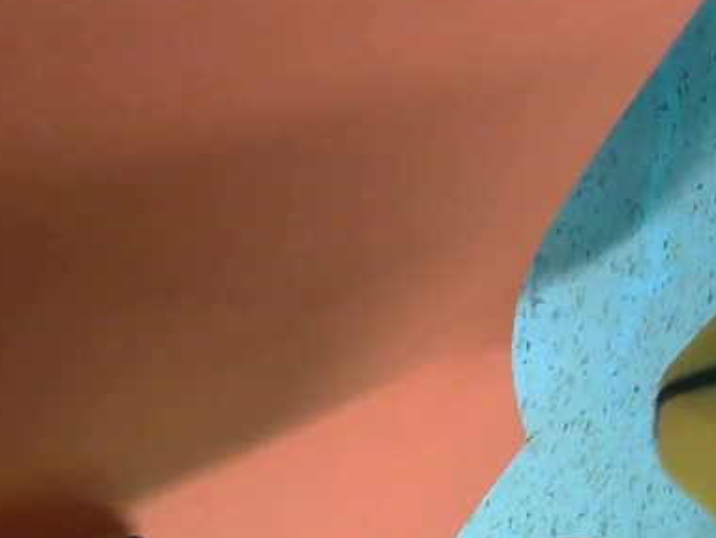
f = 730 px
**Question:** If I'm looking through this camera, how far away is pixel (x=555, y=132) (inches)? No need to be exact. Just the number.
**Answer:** 6

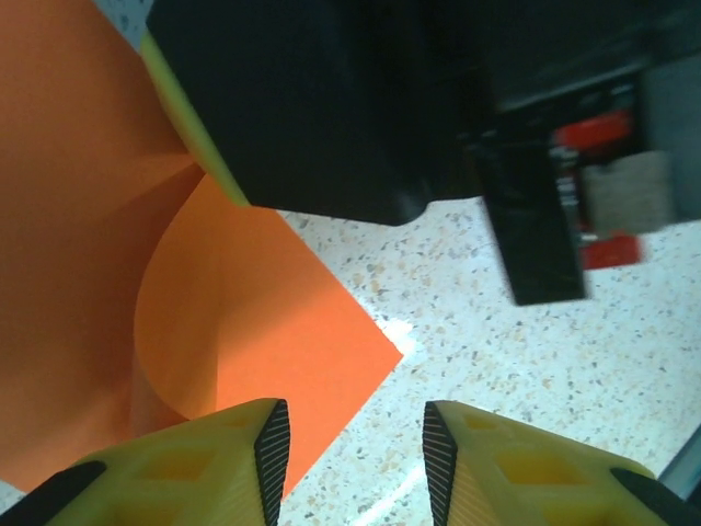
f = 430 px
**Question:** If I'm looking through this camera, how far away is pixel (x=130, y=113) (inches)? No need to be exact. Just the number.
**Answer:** 4

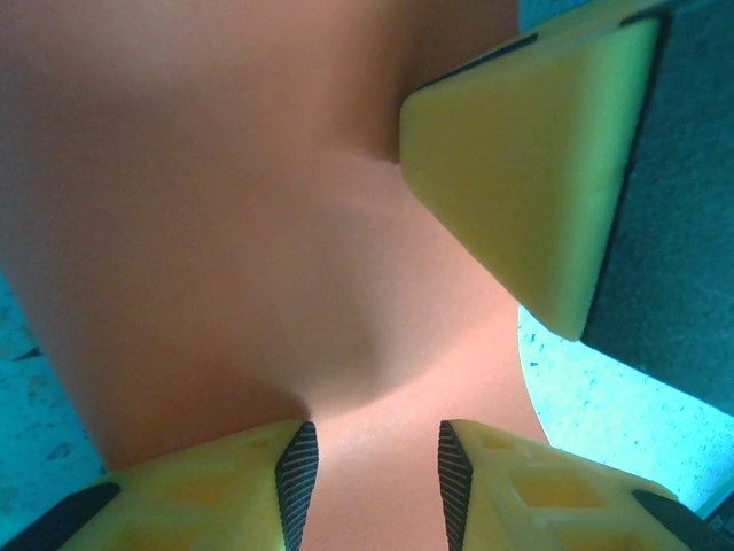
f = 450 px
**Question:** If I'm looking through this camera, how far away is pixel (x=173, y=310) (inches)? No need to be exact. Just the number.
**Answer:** 3

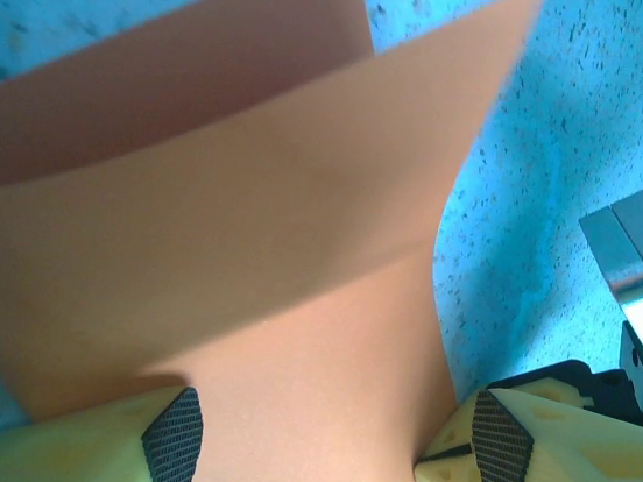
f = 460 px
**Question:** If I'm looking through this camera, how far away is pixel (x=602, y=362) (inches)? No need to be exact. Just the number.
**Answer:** 12

